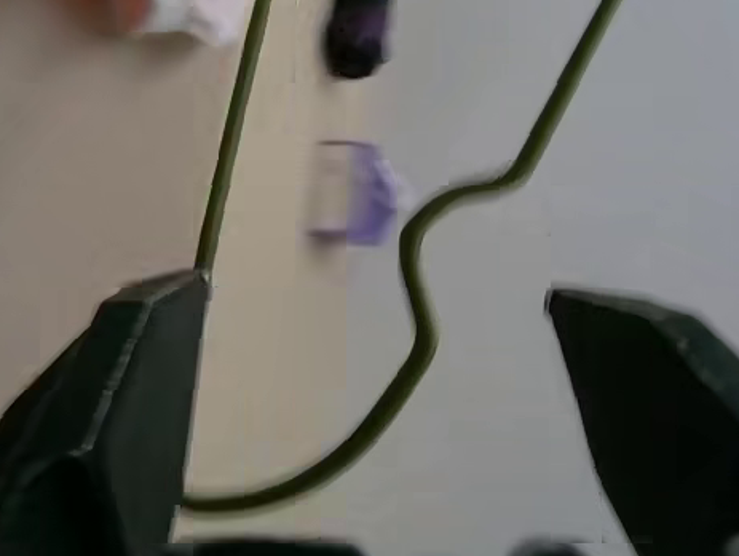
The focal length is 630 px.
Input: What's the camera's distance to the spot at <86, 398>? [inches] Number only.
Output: 2.5
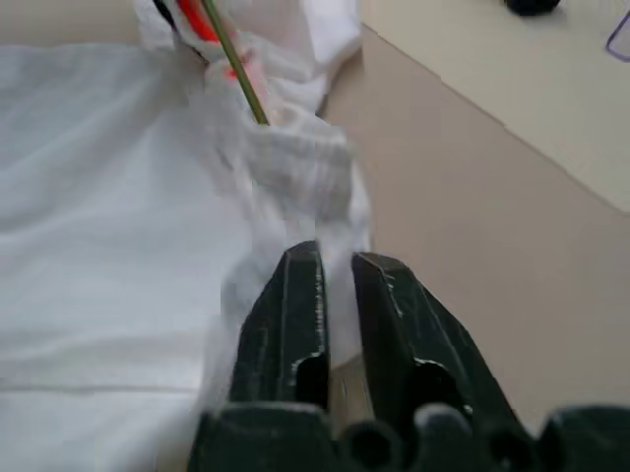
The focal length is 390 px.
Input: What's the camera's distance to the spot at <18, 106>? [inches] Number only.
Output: 8.3
